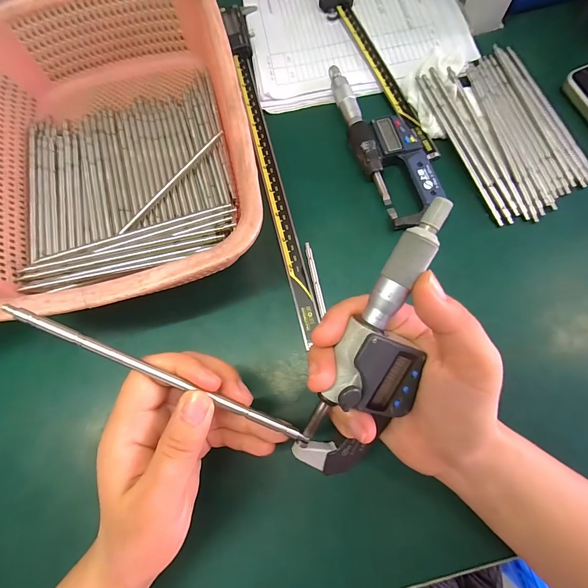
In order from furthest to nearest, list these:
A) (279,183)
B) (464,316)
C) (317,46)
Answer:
(317,46) → (279,183) → (464,316)

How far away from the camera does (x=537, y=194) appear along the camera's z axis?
0.284 metres

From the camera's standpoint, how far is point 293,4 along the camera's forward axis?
1.197 feet

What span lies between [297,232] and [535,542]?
260 mm

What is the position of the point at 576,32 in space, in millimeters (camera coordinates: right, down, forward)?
(289, -267, 342)

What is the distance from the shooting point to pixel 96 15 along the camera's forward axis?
308 mm

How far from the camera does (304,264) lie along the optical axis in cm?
28.2

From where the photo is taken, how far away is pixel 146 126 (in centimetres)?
31.9

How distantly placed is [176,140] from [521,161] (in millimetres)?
310

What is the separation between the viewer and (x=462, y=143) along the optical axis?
30.0 cm

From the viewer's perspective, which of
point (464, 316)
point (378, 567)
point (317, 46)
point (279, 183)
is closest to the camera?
point (464, 316)

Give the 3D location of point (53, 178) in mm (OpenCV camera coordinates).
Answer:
(-217, -104, 301)

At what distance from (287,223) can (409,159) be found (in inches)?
4.77

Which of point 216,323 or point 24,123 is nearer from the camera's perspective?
point 216,323

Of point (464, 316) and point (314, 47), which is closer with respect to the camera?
point (464, 316)

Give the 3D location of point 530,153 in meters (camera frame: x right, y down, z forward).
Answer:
(0.211, -0.125, 0.298)

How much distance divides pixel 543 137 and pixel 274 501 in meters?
0.385

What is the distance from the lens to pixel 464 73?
0.319 metres

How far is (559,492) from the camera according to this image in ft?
0.582

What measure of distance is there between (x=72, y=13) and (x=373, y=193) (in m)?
0.316

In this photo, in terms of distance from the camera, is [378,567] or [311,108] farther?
[311,108]

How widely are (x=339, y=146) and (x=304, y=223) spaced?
83 millimetres

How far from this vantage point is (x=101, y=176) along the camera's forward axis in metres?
0.306
